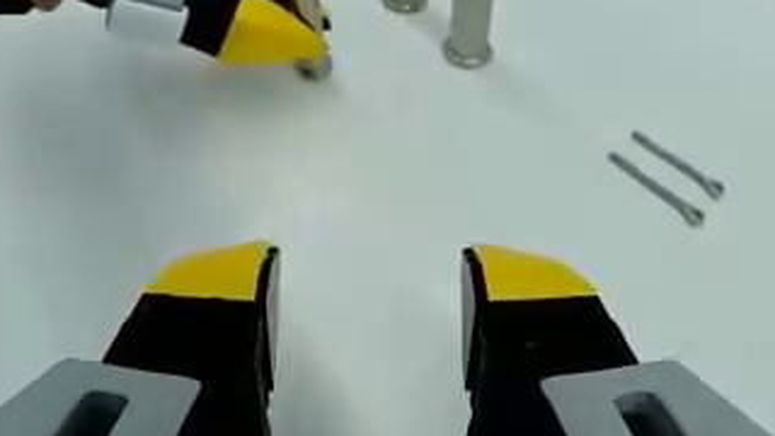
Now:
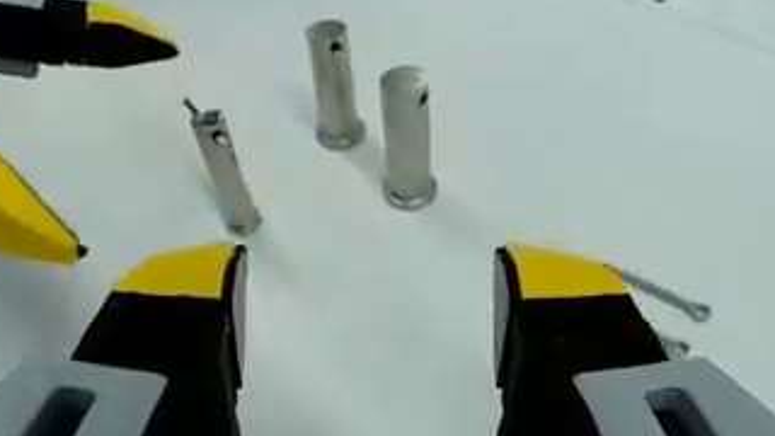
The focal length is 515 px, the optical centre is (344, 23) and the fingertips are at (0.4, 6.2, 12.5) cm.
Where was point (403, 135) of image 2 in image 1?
out of view
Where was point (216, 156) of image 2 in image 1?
out of view
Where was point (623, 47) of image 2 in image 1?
out of view
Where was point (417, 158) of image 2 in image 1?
[479, 23]
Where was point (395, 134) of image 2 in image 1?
out of view
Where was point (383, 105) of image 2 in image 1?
out of view
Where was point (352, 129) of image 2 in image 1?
out of view
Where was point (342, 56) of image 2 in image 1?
out of view
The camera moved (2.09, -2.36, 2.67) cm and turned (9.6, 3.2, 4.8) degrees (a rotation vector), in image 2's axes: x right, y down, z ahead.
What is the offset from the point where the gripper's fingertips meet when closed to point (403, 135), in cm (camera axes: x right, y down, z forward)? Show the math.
In image 1: out of view, so can't triangulate
Depth ~ 20.2 cm
Right of the camera = (x - centre x) * depth / focal length = (403 - 344) * 20.2 / 515 = 2.3 cm
Down from the camera = (y - centre y) * depth / focal length = (135 - 23) * 20.2 / 515 = 4.4 cm
From the fingertips = (right, down, depth) - fingertips = (2.3, 4.4, 20.2) - (0.4, 6.2, 12.5) = (1.9, -1.8, 7.7) cm
Between the fingers? no
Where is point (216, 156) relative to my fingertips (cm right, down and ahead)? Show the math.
In image 1: out of view, so can't triangulate
Depth ~ 19.3 cm
Right of the camera ~ -5.0 cm
Down from the camera ~ 5.2 cm
From the fingertips = (right, down, depth) - fingertips = (-5.0, 5.2, 19.3) - (0.4, 6.2, 12.5) = (-5.4, -1.0, 6.8) cm
Between the fingers? no
